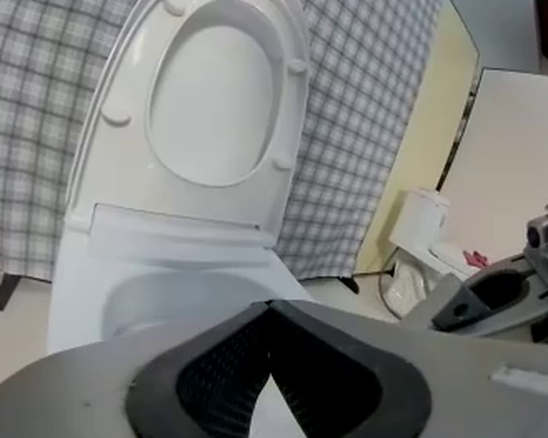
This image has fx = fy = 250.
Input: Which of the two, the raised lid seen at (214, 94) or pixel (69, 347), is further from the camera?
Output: The raised lid seen at (214, 94)
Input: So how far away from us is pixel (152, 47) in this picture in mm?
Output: Approximately 276 mm
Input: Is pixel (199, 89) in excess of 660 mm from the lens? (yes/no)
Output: No
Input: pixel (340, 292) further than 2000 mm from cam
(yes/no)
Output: No
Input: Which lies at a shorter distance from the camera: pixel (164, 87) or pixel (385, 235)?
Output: Pixel (164, 87)
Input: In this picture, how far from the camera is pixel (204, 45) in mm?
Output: Approximately 363 mm
